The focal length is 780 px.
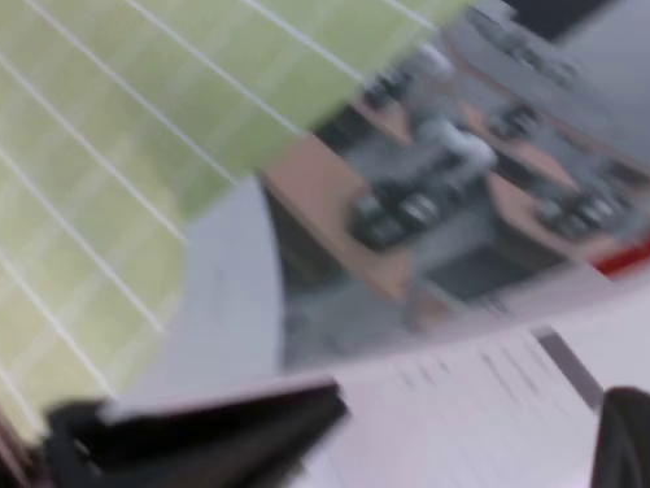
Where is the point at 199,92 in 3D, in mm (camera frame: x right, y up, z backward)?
(-70, 84, -437)

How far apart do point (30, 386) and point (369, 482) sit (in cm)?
19.8

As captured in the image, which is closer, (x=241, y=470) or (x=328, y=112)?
(x=241, y=470)

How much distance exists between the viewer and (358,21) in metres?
0.405

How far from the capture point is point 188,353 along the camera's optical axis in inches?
14.60

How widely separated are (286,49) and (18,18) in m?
0.205

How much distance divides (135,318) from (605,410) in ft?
1.069

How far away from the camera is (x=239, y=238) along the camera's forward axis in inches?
15.11

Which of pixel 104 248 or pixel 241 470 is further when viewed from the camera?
pixel 104 248

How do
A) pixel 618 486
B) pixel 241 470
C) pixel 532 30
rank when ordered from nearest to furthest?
1. pixel 618 486
2. pixel 241 470
3. pixel 532 30

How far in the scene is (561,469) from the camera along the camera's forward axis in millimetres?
296

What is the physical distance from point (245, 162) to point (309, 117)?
4.1 centimetres

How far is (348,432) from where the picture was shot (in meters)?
0.339

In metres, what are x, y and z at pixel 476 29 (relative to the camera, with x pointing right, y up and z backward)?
(0.072, 0.102, -0.371)

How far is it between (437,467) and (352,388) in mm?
51

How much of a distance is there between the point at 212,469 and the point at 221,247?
0.204 meters

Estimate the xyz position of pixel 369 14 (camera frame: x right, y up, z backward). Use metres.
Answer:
(0.023, 0.118, -0.403)

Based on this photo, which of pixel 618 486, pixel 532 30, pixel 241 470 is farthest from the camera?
pixel 532 30

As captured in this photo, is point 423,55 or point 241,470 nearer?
point 241,470

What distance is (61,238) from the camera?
0.445 meters

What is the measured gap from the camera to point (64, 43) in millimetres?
492

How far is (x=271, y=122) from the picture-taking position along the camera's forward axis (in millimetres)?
411

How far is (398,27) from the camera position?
0.394m
